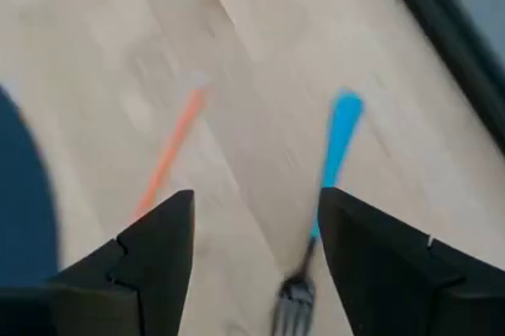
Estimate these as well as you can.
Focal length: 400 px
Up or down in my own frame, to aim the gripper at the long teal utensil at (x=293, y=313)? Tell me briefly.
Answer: Move the gripper down.
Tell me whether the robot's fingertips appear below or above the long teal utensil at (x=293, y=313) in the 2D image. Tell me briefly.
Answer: The robot's fingertips appear above the long teal utensil at (x=293, y=313) in the 2D image.
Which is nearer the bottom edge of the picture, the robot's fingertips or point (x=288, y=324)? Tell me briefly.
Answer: Point (x=288, y=324) is nearer the bottom of the picture than the robot's fingertips.
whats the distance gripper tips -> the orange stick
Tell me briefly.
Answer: It measures 166 millimeters.
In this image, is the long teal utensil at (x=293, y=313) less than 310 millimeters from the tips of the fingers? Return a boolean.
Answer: true
